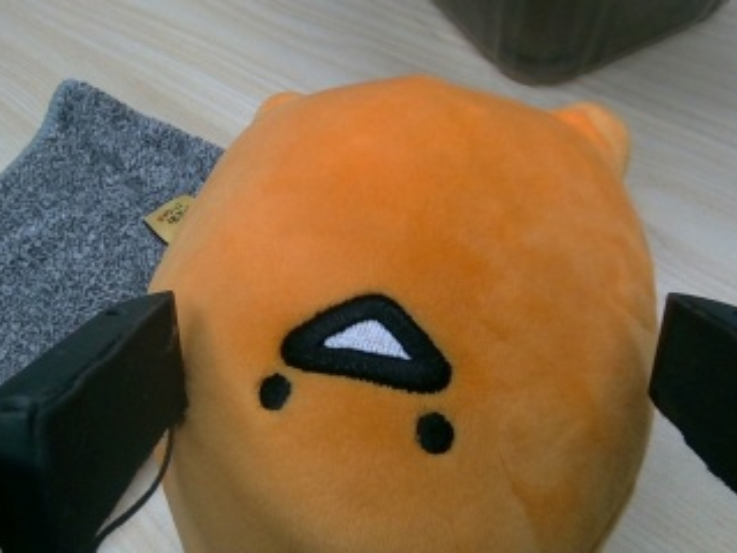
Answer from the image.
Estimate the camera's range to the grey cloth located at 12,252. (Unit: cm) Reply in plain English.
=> The grey cloth located at 12,252 appears at a camera distance of 20.2 cm.
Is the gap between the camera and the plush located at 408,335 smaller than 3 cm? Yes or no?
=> no
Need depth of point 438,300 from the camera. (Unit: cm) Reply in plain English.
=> The camera sees point 438,300 at a depth of 8.0 cm.
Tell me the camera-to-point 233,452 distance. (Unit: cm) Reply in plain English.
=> Relative to the camera, point 233,452 sits at a depth of 7.8 cm.
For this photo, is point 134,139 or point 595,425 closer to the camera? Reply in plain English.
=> Point 134,139 and point 595,425 differ in depth, and the closer of them is point 595,425.
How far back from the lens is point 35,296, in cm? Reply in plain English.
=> In camera coordinates, point 35,296 has a depth of 19.1 cm.
